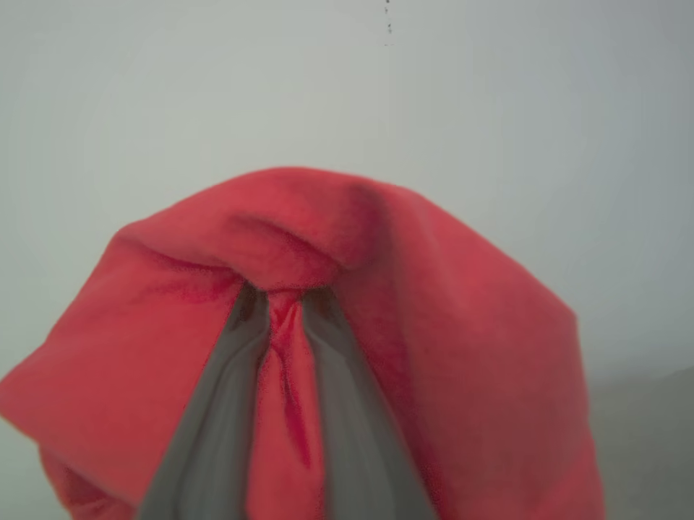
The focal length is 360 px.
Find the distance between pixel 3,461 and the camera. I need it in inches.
17.5 in

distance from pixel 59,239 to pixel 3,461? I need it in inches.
14.3 in

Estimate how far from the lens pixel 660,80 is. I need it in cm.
49.2 cm

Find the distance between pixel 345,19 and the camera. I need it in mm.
372 mm

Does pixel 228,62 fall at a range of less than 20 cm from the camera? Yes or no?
No

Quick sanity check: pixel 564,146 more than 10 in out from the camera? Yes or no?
Yes

